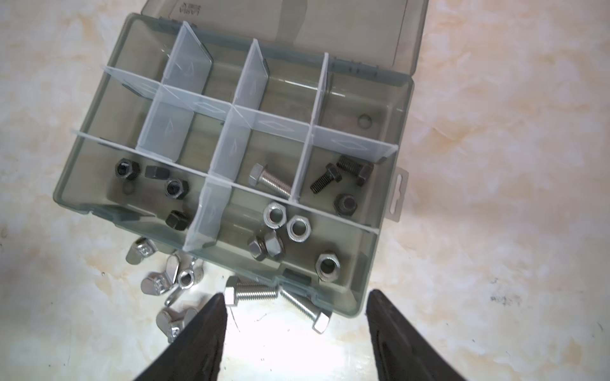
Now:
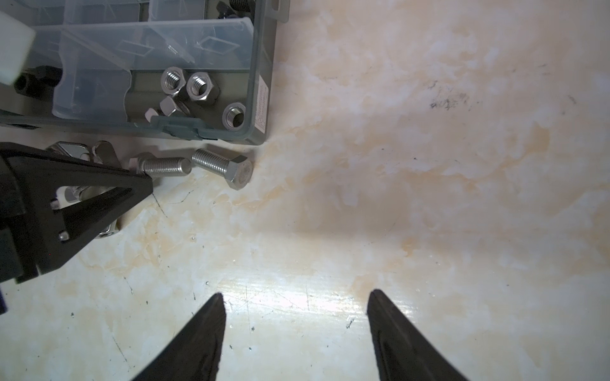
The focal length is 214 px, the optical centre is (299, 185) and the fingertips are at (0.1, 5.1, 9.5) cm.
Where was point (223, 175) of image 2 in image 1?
[309, 317]
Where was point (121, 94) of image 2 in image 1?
[222, 208]
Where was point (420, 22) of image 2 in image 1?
[489, 227]
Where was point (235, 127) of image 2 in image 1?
[326, 275]
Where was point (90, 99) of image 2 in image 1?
[205, 225]
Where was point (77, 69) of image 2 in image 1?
[206, 204]
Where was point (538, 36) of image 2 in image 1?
[581, 266]
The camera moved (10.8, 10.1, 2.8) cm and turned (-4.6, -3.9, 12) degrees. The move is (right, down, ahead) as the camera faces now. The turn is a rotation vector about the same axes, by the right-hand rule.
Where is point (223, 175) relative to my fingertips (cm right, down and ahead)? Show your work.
Same point in image 1: (309, 317)
Lens distortion: small
Corrected for the turn = (309, 317) rotated by (4.6, 3.9, -12) degrees = (347, 289)
Shift in x = 347 − 223 = 124 px
Pixels from centre = 347 − 299 = 48 px
Depth = (focal length × move right − pixels from centre × move ahead) ÷ shift = (214 × 10.8 − 48 × 2.8) ÷ 124 = (2311.2 − 134.4) ÷ 124 = 2176.8 ÷ 124 = 17.6 cm
Right of the camera = (x − centre x) × depth ÷ focal length = (223 − 299) × 17.6 ÷ 214 = -6.3 cm
Down from the camera = (y − centre y) × depth ÷ focal length = (175 − 185) × 17.6 ÷ 214 = -0.8 cm
From the fingertips = (right, down, depth) − fingertips = (-6.3, -0.8, 17.6) − (0.1, 5.1, 9.5) = (-6.4, -5.9, 8.1) cm
Would the fingertips close on that exact spot? no
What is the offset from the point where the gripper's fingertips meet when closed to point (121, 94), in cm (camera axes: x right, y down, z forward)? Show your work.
Same point in image 1: (222, 208)
Lens distortion: small
Corrected for the turn = (222, 208) rotated by (4.6, 3.9, -12) degrees = (243, 204)
Shift in x = 243 − 121 = 122 px
Pixels from centre = 243 − 299 = -56 px
Depth = (focal length × move right − pixels from centre × move ahead) ÷ shift = (214 × 10.8 − (-56) × 2.8) ÷ 122 = (2311.2 − (-156.8)) ÷ 122 = 2468 ÷ 122 = 20.2 cm
Right of the camera ≈ -16.8 cm
Down from the camera ≈ -8.1 cm
From the fingertips = (right, down, depth) − fingertips = (-16.8, -8.1, 20.2) − (0.1, 5.1, 9.5) = (-16.9, -13.2, 10.7) cm
Would the fingertips close on that exact spot? no
